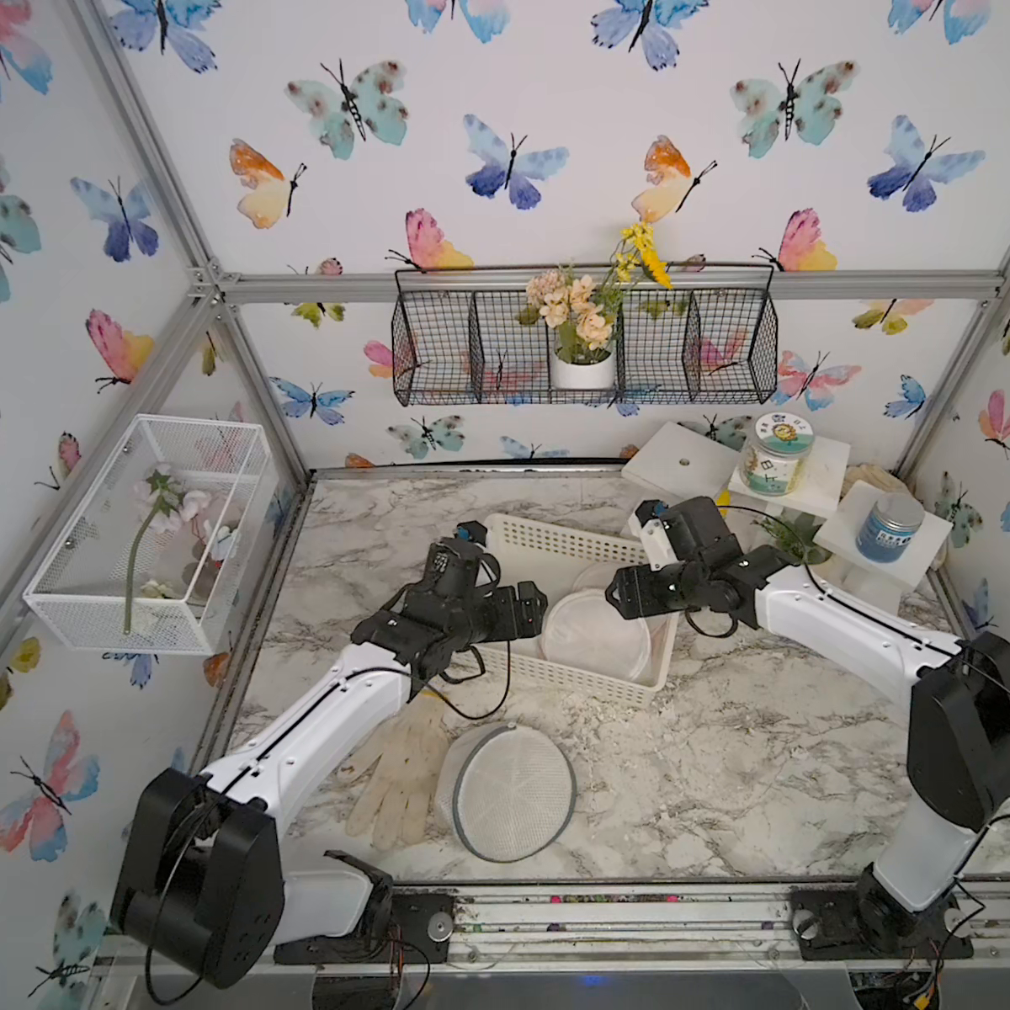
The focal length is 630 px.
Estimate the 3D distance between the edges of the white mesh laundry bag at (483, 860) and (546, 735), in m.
0.162
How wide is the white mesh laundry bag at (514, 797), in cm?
15.8
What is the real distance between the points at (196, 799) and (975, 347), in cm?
118.1
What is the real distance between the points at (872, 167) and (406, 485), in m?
0.907
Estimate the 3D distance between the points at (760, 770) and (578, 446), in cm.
67.7
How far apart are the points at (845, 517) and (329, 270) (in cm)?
86.8
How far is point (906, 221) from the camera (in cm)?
89.9
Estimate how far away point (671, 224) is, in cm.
91.6
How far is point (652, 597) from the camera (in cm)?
80.0
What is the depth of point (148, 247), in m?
0.849
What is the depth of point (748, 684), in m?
0.962
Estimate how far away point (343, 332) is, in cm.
102.8
